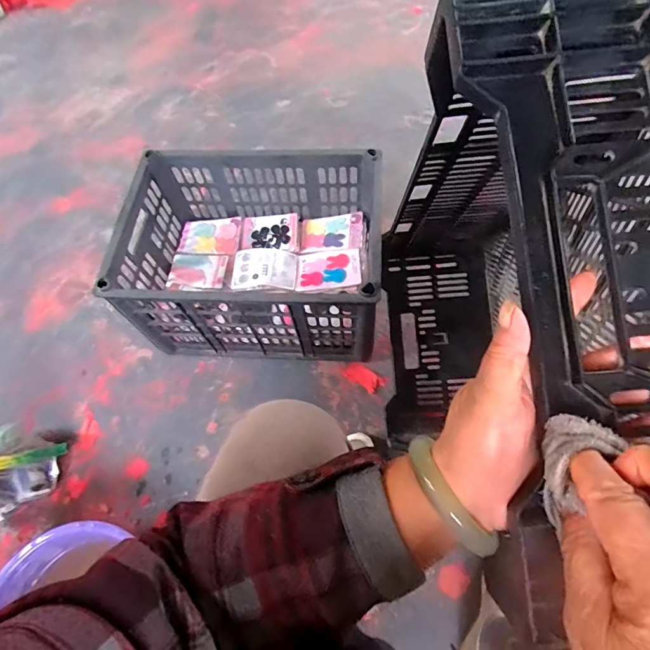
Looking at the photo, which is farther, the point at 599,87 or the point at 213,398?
the point at 213,398

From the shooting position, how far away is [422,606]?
0.666m

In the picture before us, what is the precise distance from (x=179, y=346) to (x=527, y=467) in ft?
2.662

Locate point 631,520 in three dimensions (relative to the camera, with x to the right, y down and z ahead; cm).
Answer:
(12.6, 8.1, 16.7)

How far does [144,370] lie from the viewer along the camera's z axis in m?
0.915

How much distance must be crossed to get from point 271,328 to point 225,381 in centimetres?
19.6

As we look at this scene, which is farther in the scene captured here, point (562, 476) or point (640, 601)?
point (562, 476)

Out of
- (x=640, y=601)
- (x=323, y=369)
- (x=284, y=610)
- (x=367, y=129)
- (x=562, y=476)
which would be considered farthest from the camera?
(x=367, y=129)

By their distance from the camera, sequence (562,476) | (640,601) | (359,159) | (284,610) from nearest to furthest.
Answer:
(640,601) → (562,476) → (284,610) → (359,159)

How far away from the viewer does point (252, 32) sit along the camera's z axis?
55.80 inches

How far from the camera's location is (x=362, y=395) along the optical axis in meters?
0.843

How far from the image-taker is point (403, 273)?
2.687ft

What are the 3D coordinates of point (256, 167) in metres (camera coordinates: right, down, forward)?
(-0.137, -0.314, 0.808)

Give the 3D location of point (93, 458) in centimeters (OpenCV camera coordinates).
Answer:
(-47.9, 27.7, 83.6)

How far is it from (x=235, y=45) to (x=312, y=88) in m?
0.389

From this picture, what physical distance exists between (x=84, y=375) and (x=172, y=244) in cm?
36.2

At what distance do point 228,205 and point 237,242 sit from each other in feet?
0.276

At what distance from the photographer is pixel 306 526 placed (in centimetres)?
24.8

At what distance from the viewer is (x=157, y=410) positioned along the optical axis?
0.867 m

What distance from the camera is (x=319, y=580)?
238 millimetres

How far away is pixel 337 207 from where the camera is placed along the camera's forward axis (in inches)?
35.24

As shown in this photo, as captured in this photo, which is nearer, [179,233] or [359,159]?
[359,159]

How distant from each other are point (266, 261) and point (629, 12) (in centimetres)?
68.6
